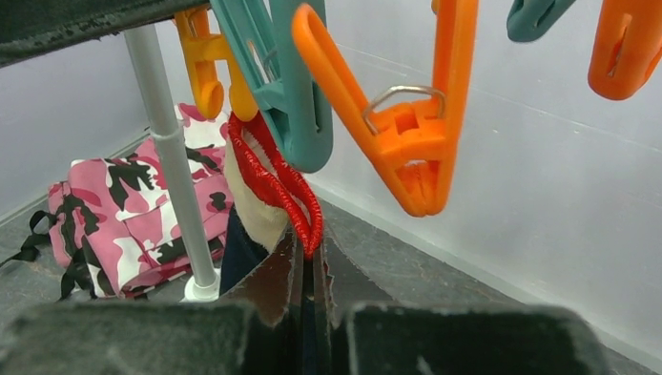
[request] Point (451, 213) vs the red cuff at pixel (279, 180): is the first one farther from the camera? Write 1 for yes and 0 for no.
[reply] 1
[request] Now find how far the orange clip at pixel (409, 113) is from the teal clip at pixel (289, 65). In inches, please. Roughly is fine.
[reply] 1
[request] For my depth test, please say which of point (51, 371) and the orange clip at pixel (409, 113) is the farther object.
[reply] orange clip at pixel (409, 113)
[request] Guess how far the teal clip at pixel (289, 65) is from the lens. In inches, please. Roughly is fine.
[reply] 4
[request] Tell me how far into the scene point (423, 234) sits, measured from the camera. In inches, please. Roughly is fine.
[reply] 23
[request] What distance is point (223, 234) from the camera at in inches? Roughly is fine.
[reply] 21
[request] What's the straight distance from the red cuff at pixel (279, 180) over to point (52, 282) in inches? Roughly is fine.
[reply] 21
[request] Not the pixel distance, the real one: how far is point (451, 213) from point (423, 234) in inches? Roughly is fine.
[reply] 2
